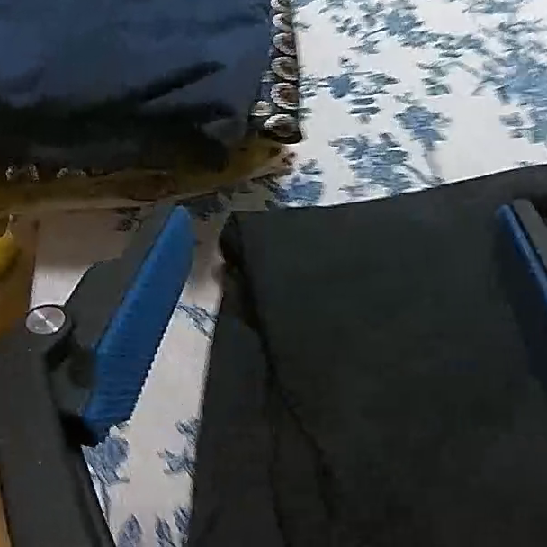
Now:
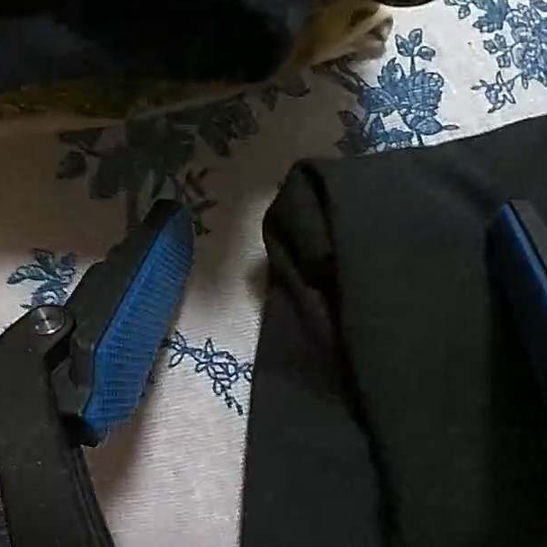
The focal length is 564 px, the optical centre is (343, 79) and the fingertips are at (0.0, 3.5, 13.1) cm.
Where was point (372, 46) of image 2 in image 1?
[284, 168]
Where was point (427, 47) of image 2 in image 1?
[317, 168]
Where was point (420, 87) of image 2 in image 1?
[310, 189]
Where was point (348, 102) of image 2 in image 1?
[270, 196]
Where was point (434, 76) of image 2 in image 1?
[319, 183]
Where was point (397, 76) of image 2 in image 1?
[298, 183]
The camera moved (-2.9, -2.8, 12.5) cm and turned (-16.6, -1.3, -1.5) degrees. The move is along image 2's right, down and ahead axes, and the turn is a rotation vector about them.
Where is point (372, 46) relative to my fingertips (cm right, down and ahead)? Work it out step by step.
In image 1: (284, 168)
Lens distortion: small
Without the rotation = (284, 168) rotated by (16.6, 1.3, 1.5) degrees = (297, 2)
Disparity in x = 297 - 372 = -75 px
Pixels from centre = 297 - 343 = -46 px
Depth = (focal length * move right - pixels from centre * move ahead) / disparity = (564 * (-2.9) - (-46) * 12.5) / (-75) = (-1635.6 - (-575)) / (-75) = -1060.6 / (-75) = 14.1 cm
Right of the camera = (x - centre x) * depth / focal length = (372 - 343) * 14.1 / 564 = 0.7 cm
Down from the camera = (y - centre y) * depth / focal length = (46 - 79) * 14.1 / 564 = -0.8 cm
From the fingertips = (right, down, depth) - fingertips = (0.7, -0.8, 14.1) - (0.0, 3.5, 13.1) = (0.7, -4.3, 1.0) cm
Between the fingers? no
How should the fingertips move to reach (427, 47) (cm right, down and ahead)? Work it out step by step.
In image 1: (317, 168)
Lens distortion: small
Without the rotation = (317, 168) rotated by (16.6, 1.3, 1.5) degrees = (330, 3)
Disparity in x = 330 - 427 = -97 px
Pixels from centre = 330 - 343 = -13 px
Depth = (focal length * move right - pixels from centre * move ahead) / disparity = (564 * (-2.9) - (-13) * 12.5) / (-97) = (-1635.6 - (-162.5)) / (-97) = -1473.1 / (-97) = 15.2 cm
Right of the camera = (x - centre x) * depth / focal length = (427 - 343) * 15.2 / 564 = 2.3 cm
Down from the camera = (y - centre y) * depth / focal length = (47 - 79) * 15.2 / 564 = -0.9 cm
From the fingertips = (right, down, depth) - fingertips = (2.3, -0.9, 15.2) - (0.0, 3.5, 13.1) = (2.3, -4.4, 2.1) cm
Between the fingers? no
